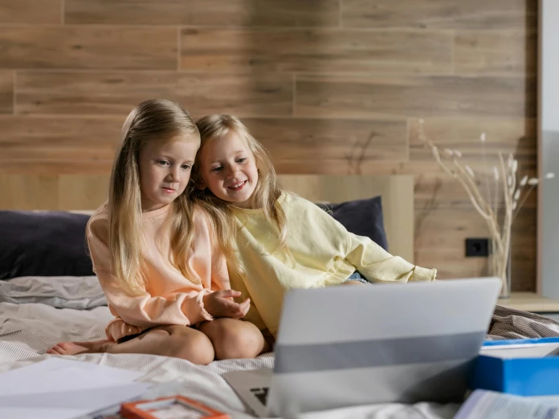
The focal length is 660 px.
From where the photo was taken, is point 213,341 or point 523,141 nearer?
point 213,341

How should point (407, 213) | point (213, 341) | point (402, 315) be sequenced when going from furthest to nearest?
point (407, 213) → point (213, 341) → point (402, 315)

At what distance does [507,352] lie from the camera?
3.35 feet

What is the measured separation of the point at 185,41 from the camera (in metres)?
2.88

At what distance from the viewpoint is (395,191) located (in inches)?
111

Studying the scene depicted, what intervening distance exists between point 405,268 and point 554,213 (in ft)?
5.08

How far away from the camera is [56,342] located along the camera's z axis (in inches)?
62.1

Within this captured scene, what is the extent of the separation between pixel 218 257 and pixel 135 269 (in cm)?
21

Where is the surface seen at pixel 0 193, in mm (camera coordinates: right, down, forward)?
(-1162, -69, 2749)

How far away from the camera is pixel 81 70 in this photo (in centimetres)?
285

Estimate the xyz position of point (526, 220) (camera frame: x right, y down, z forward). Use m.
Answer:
(1.11, 0.05, 2.98)

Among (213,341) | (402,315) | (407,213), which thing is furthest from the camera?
(407,213)

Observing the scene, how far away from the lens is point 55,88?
2842mm

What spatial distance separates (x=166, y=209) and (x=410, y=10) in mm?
1819

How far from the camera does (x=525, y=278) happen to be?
9.83 ft

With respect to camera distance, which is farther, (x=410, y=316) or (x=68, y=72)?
(x=68, y=72)

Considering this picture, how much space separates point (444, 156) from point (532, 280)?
27.3 inches

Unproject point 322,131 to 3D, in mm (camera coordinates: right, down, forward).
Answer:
(189, -344, 2907)

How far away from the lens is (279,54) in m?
2.89

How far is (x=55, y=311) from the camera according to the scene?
1.93 meters

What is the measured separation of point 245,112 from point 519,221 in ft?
4.33

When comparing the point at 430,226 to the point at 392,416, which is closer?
the point at 392,416

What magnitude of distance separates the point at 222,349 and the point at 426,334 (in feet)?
1.90
